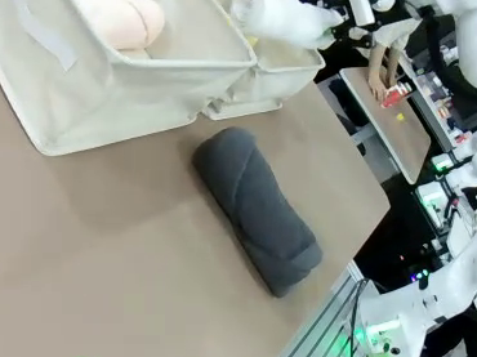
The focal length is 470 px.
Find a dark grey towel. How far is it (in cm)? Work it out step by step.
Location: (280, 244)
Opposite edges: (214, 137), (301, 278)
Size in pixels = sqrt((301 - 214)^2 + (278 - 137)^2) = 166 px
Physical size ≈ 20.6 cm
Depth = focal length * physical size / size in pixels = 470 * 20.6 / 166 = 58.3 cm
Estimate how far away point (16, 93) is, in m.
0.426
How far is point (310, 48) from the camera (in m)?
0.756
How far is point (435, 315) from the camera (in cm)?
96.3
